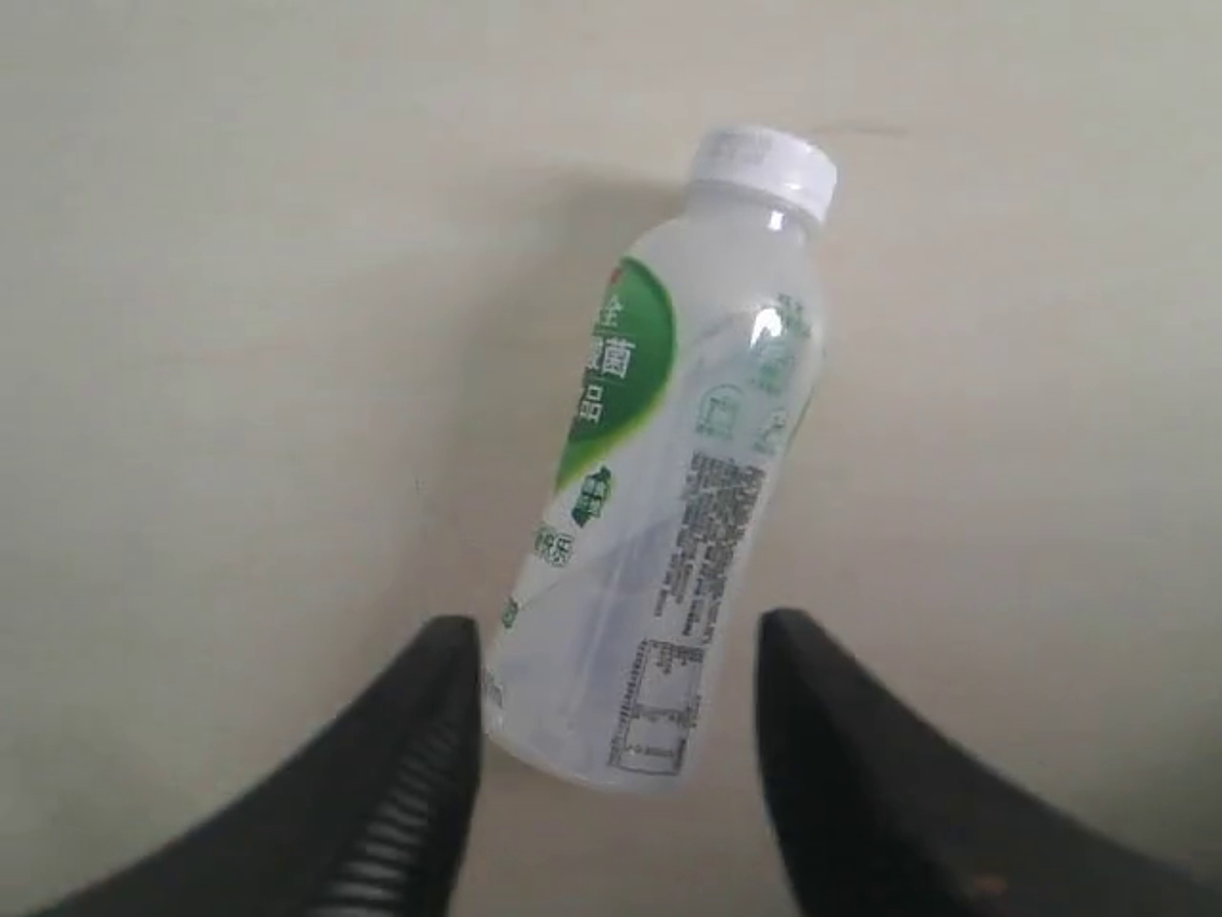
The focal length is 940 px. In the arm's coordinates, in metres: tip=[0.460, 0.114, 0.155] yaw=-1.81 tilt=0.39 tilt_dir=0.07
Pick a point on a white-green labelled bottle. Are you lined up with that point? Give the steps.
White-green labelled bottle: pixel (669, 476)
Spot straight below the gripper: (663, 562)
Error right in the image ≈ 0.001 m
Error up in the image ≈ 0.022 m
Image right, in the arm's axes = (cos(yaw), sin(yaw)) = (cos(-1.81), sin(-1.81)) = (-0.237, -0.972)
Image up, in the arm's axes = (-sin(yaw), cos(yaw)) = (0.972, -0.237)
Move = error right * image right + error up * image up = 0.001 * (-0.237, -0.972) + 0.022 * (0.972, -0.237) = (0.021, -0.006) m
New position = tip + move = (0.460, 0.114) + (0.021, -0.006) = (0.481, 0.108) m
Distance to move = sqrt(0.021^2 + (-0.006)^2) = 0.022 m
Lined up (within 0.02 m)? 0.022 >= 0.02, so no
